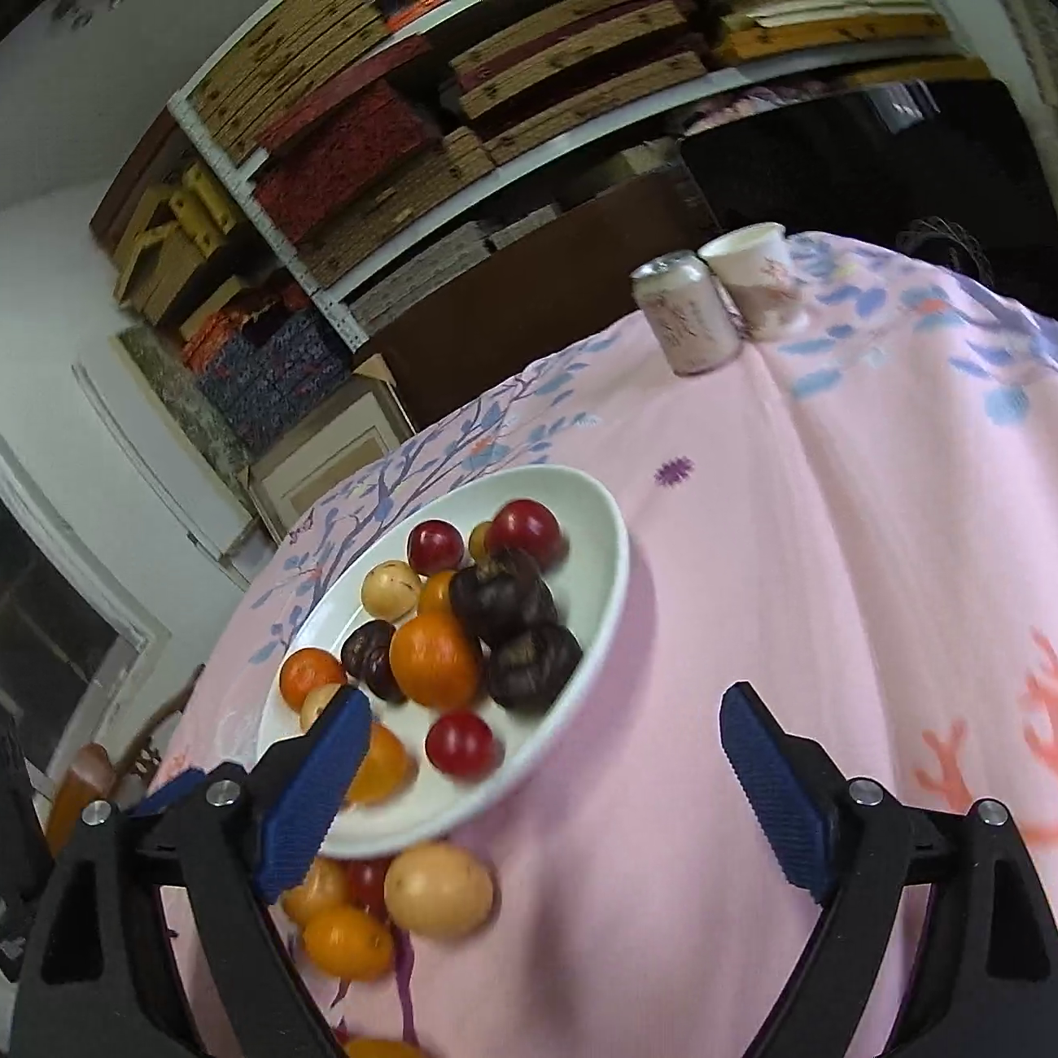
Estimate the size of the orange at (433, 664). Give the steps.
Physical size ≈ 4.4 cm
Edge pixels: (431, 707), (437, 611)
Apparent size = √((437 - 431)² + (707 - 611)²) = 96 px
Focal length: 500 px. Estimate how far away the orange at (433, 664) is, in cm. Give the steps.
Distance from the camera = focal length · physical size / apparent size = 500 · 4.4 / 96 = 22.9 cm
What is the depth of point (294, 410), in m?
1.369
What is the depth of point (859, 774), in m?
0.122
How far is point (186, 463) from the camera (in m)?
1.257
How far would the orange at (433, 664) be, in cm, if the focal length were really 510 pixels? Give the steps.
Distance from the camera = focal length · physical size / apparent size = 510 · 4.4 / 96 = 23.4 cm
